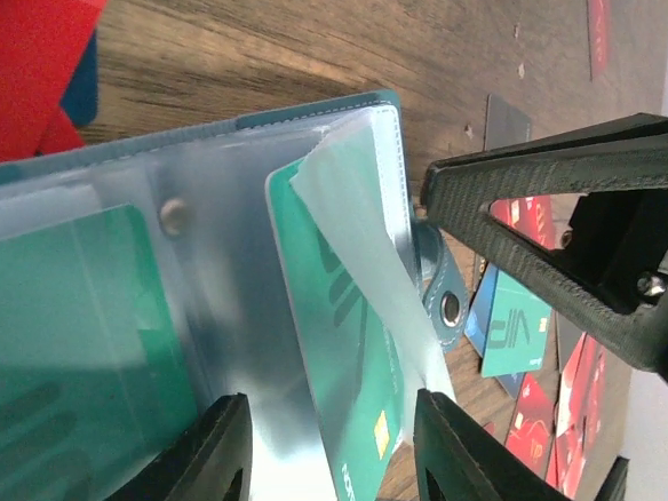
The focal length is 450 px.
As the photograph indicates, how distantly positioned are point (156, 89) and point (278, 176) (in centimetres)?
2.8

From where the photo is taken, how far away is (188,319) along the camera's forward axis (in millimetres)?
80

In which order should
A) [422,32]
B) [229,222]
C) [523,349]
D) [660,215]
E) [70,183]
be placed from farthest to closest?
[523,349], [422,32], [660,215], [229,222], [70,183]

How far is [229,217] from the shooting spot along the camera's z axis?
0.08 metres

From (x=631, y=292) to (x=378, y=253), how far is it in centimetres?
7.7

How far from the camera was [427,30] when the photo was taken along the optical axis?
0.494ft

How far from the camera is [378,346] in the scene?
115mm

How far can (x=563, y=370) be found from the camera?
0.32 meters

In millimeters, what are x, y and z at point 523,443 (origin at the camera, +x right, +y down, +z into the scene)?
(115, 118, 270)

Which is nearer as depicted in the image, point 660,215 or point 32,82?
point 32,82

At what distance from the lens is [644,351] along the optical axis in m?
0.12

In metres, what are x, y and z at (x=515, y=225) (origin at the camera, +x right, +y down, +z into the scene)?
(0.090, -0.012, 0.222)

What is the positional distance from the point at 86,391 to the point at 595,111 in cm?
36.7

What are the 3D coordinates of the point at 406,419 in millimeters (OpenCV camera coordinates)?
(22, 51, 134)

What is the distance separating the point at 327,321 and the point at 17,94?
6.8 cm

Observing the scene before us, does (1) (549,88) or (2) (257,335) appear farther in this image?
(1) (549,88)

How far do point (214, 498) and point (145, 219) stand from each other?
0.155ft

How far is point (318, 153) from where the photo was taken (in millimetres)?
91

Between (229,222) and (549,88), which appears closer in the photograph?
(229,222)

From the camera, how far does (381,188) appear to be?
0.373 ft

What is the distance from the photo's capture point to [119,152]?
74mm

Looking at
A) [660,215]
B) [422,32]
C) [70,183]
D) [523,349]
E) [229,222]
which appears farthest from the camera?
[523,349]

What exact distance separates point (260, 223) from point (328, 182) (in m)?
0.02
